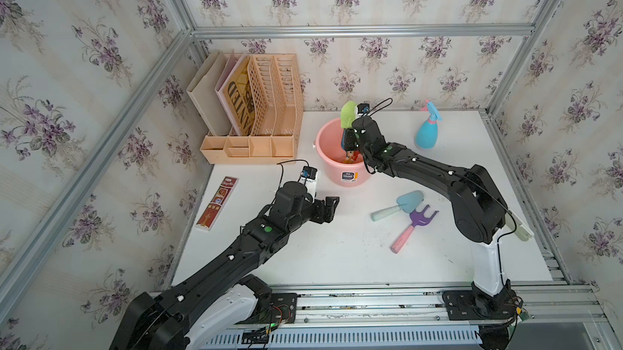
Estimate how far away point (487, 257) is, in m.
0.57
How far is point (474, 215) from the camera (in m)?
0.51
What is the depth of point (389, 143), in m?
0.75
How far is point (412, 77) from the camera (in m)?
1.16
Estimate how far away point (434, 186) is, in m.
0.59
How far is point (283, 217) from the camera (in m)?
0.61
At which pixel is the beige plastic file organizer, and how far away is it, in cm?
(275, 99), 107.9 cm
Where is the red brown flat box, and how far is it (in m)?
(224, 191), 0.958 m
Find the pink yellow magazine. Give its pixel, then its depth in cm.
(234, 89), 94.0 cm
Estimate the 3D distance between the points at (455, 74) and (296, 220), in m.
0.88
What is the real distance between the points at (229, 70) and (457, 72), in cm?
88.1
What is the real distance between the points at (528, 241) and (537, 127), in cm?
41.4
